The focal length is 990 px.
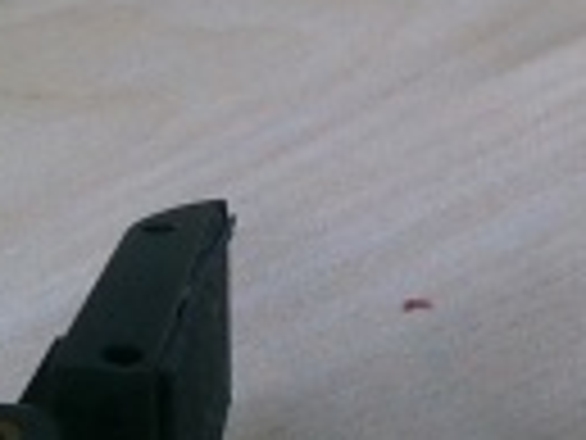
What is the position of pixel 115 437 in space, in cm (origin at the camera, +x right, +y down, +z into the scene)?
(-1.4, 1.7, 7.6)

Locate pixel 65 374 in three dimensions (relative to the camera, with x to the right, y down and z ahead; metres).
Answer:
(-0.017, 0.012, 0.076)

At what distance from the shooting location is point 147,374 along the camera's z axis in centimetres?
7.4

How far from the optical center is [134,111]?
146mm

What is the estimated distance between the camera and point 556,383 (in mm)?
123

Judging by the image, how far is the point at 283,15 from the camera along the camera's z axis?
0.15 meters

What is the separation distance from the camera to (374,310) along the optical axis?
0.13 m

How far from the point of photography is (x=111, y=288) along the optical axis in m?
0.09

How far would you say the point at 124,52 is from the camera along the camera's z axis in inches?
5.95

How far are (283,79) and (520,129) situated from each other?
35 millimetres

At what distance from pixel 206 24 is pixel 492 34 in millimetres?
44

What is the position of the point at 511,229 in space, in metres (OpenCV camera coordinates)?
(0.030, 0.001, 0.135)

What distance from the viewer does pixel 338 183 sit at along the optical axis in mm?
139

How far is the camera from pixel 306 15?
0.15 m
